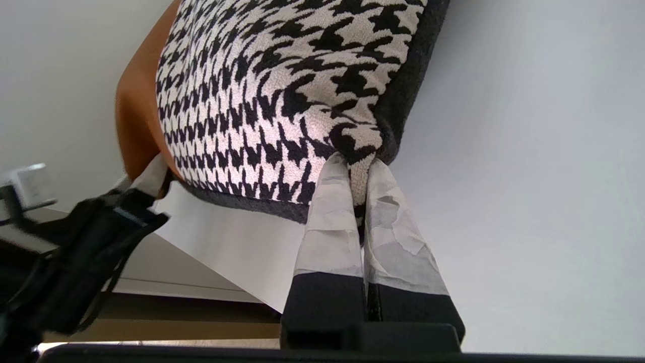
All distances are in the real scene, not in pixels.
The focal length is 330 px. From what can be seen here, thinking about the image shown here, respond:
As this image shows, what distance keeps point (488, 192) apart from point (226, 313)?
2.807ft

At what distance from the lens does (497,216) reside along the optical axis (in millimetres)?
183

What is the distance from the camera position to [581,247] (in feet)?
0.505

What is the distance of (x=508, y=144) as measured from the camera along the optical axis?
190 millimetres

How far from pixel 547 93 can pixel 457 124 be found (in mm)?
52

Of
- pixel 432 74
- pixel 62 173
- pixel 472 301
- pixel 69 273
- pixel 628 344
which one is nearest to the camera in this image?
pixel 628 344

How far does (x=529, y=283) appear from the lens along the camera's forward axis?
0.163 m

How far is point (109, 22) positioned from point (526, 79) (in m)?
0.562

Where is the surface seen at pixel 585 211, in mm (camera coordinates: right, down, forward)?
(127, 14, 157)

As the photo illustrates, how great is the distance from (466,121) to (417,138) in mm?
34

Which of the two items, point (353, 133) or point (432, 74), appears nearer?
point (353, 133)

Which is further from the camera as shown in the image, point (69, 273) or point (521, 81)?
point (69, 273)

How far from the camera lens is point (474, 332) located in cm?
17.2

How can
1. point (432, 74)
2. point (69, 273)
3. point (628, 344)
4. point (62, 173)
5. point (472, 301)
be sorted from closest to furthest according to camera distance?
point (628, 344) → point (472, 301) → point (432, 74) → point (69, 273) → point (62, 173)

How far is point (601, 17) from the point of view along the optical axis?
0.585 ft

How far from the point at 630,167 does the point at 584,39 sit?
0.078m

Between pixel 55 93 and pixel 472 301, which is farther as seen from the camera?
pixel 55 93

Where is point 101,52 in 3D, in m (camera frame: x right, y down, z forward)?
(-0.336, -0.197, 0.483)

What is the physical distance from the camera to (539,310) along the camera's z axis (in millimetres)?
157

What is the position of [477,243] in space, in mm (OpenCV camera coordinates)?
(87, 34, 185)

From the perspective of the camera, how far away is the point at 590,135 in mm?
166

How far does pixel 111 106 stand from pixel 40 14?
0.135m

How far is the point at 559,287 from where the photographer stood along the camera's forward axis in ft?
0.508
